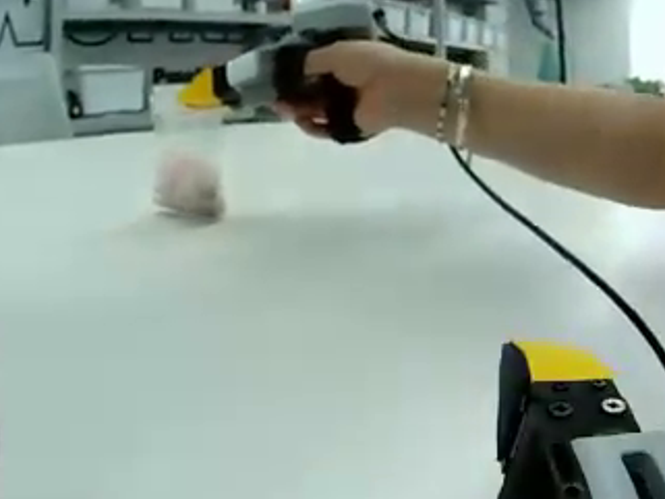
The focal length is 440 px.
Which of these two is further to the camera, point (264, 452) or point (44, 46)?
point (44, 46)

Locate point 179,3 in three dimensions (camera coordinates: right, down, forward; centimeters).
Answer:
(-93.0, -153.5, 231.4)

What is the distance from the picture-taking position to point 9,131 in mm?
1128

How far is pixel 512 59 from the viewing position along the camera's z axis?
533.4 cm

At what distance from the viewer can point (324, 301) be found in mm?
277

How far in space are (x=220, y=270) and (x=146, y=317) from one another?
82 mm

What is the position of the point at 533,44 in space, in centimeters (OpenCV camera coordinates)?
(286.7, -255.7, 506.1)

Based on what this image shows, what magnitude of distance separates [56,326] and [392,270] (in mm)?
230

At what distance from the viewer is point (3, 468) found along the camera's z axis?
11.5cm

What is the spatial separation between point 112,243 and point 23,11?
323.9 cm

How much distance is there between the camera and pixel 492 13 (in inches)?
196.90

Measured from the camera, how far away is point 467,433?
6.61 inches

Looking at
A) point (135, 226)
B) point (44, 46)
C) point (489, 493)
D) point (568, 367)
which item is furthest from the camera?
point (44, 46)

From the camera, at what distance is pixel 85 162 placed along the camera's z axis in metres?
0.669

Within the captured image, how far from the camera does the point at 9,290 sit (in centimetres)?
23.7

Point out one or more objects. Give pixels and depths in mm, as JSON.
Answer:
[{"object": "worktop", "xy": [237, 346], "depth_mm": 223}]

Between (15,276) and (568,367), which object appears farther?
(15,276)

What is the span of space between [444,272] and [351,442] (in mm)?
184
